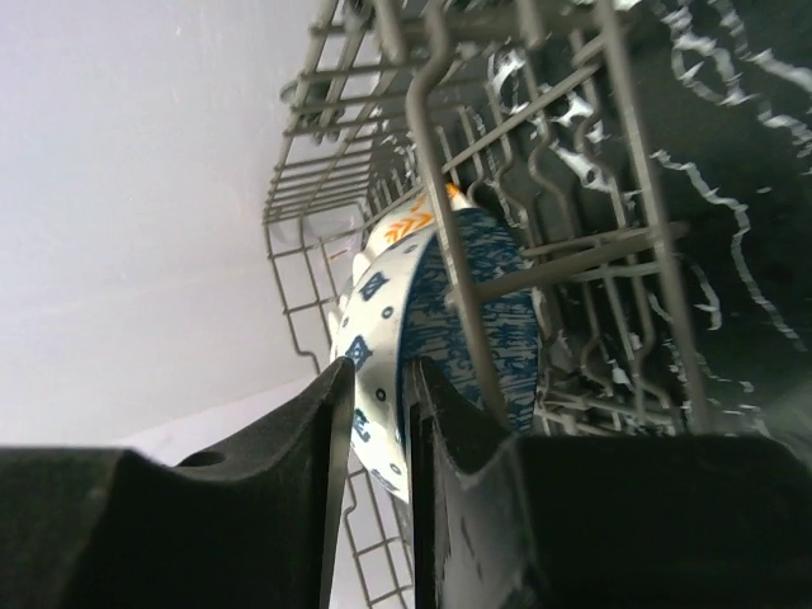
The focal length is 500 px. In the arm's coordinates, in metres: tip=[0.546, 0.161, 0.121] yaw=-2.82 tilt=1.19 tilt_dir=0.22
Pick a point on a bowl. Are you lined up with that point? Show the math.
Bowl: at (396, 317)
Spot straight below the gripper: (395, 360)
Error right in the picture ≈ -0.010 m
Error up in the picture ≈ 0.007 m
Picture right, in the arm's axes = (cos(yaw), sin(yaw)) = (cos(-2.82), sin(-2.82)) = (-0.949, -0.316)
Picture up, in the arm's axes = (-sin(yaw), cos(yaw)) = (0.316, -0.949)
Move = error right × picture right + error up × picture up = -0.010 × (-0.949, -0.316) + 0.007 × (0.316, -0.949) = (0.012, -0.003) m
New position = tip + move = (0.546, 0.161) + (0.012, -0.003) = (0.558, 0.158) m
Length of the move = √(0.012² + (-0.003)²) = 0.012 m
Lined up (within 0.02 m)? 0.012 < 0.02, so yes
